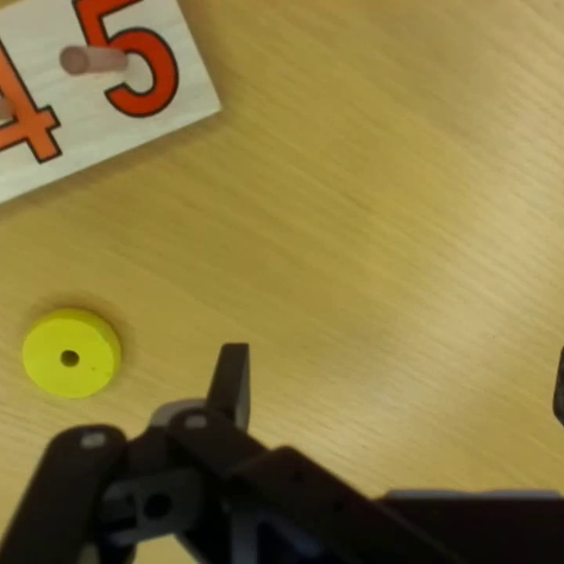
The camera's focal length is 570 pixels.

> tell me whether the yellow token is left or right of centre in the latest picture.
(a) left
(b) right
(a)
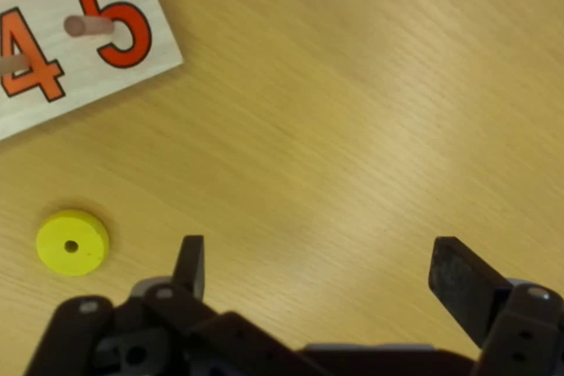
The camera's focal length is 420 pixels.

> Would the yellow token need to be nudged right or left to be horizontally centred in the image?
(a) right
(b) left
(a)
